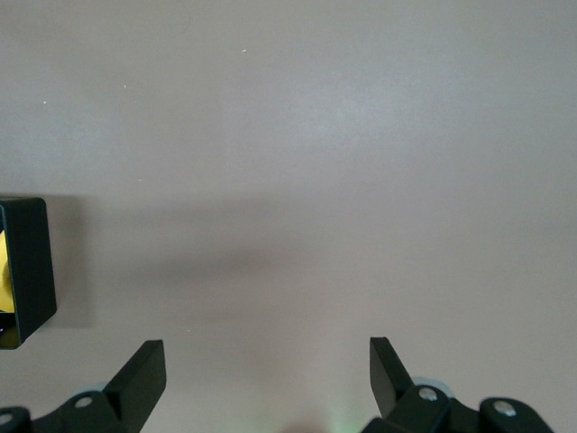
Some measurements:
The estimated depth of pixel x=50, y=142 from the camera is 58.8 cm.
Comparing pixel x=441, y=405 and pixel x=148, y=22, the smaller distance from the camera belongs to pixel x=441, y=405.
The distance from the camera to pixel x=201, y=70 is 56.2 cm.
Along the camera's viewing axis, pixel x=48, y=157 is 59.3 cm out.
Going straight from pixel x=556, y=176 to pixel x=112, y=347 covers 85.3 cm.
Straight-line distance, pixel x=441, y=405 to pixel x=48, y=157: 69.3 cm.
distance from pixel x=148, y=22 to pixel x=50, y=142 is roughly 26.0 cm
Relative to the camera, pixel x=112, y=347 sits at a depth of 66.0 cm.
